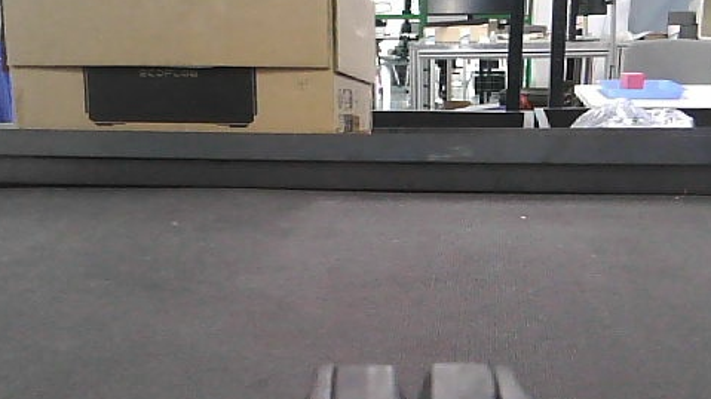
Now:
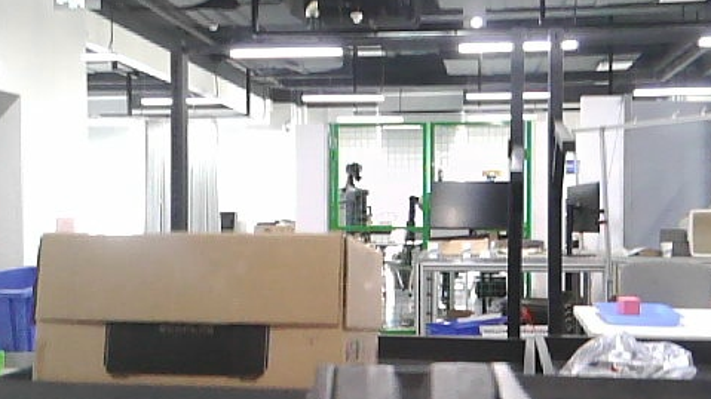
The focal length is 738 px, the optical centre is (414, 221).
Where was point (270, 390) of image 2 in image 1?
[262, 135]
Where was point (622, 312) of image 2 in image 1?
[625, 86]
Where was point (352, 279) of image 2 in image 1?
[342, 21]
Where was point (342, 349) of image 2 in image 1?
[334, 93]
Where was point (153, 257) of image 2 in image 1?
out of view
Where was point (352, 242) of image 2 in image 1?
out of view
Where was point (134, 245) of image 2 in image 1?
out of view
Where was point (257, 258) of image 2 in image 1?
out of view
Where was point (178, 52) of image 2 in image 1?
out of view
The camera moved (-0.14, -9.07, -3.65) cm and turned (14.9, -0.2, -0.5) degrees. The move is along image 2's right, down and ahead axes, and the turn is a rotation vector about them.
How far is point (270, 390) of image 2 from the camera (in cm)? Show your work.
In image 1: (262, 135)
Lens distortion: small
Without the rotation = (262, 135) rotated by (-14.9, 0.2, 0.5) degrees = (264, 327)
Shift in y = 327 − 390 = -63 px
Pixels from centre = 327 − 221 = 106 px
Depth = (focal length × move down − pixels from centre × move ahead) / shift = (738 × (-9.07) − 106 × (-3.65)) / (-63) = (-6693.66 − (-386.9)) / (-63) = -6306.76 / (-63) = 100.1 cm
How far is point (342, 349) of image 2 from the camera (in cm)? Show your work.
In image 1: (334, 93)
Lens distortion: small
Without the rotation = (334, 93) rotated by (-14.9, 0.2, 0.5) degrees = (338, 286)
Shift in y = 286 − 349 = -63 px
Pixels from centre = 286 − 221 = 65 px
Depth = (focal length × move down − pixels from centre × move ahead) / shift = (738 × (-9.07) − 65 × (-3.65)) / (-63) = (-6693.66 − (-237.25)) / (-63) = -6456.41 / (-63) = 102.5 cm
